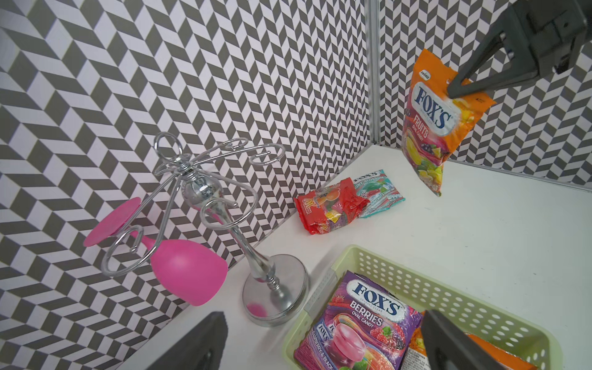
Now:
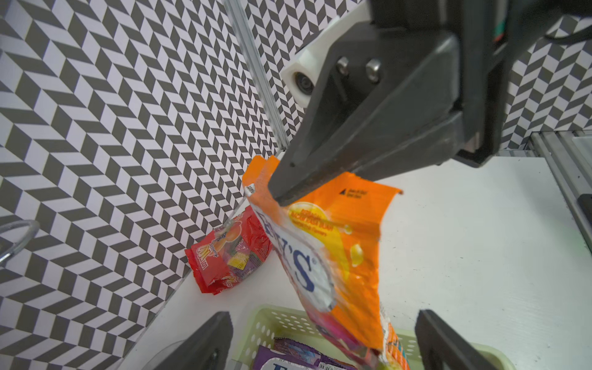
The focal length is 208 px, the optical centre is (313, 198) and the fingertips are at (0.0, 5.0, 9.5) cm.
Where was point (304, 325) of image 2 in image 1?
[380, 271]
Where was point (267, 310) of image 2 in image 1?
[357, 249]
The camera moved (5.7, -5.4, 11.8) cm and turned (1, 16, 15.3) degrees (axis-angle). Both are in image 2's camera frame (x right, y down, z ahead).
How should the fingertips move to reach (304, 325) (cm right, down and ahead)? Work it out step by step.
Match in image 1: (380, 271)
Lens distortion: small
With the camera's turn undone = (380, 271) rotated by (-1, -16, -15.3) degrees = (337, 259)
Disparity in y = 259 − 325 = -66 px
Pixels from centre = 259 − 198 = 61 px
Depth = (focal length × move down − pixels from centre × move ahead) ÷ disparity = (208 × (-5.4) − 61 × 11.8) ÷ (-66) = (-1123.2 − 719.8) ÷ (-66) = -1843 ÷ (-66) = 27.9 cm
Right of the camera ≈ -1.3 cm
Down from the camera ≈ 16.0 cm
Offset = (right, down, depth) − fingertips = (-1.3, 16.0, 27.9) − (0.0, 5.0, 9.5) = (-1.3, 11.0, 18.4) cm
Between the fingers? no
